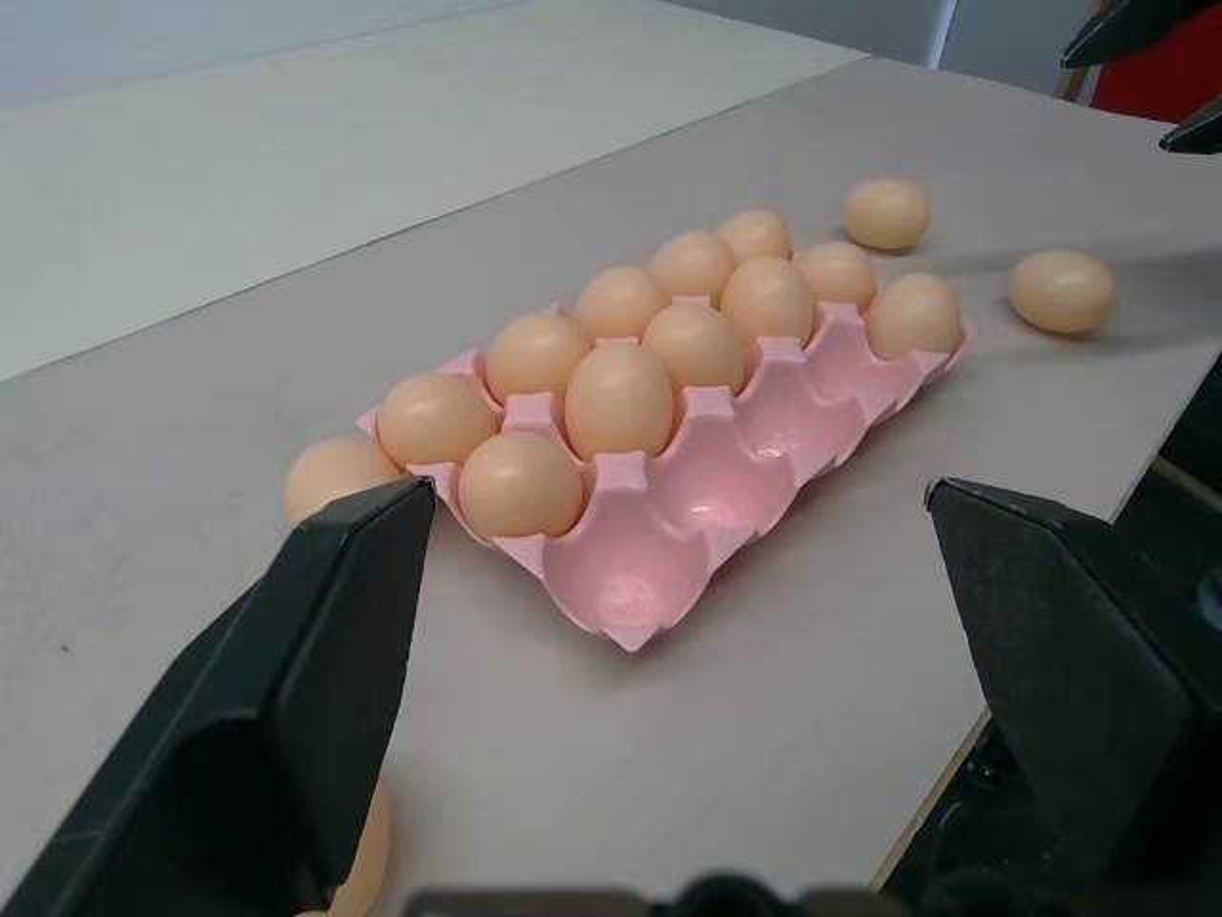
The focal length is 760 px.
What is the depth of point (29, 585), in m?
0.240
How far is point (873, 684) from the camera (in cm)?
22.2
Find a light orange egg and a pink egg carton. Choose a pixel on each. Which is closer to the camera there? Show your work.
Light orange egg: pixel (766, 300), depth ~ 30.0 cm
Pink egg carton: pixel (669, 516), depth ~ 24.4 cm
Compare the depths: 24.4 < 30.0
Closer to the camera: pink egg carton
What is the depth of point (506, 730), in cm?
20.8
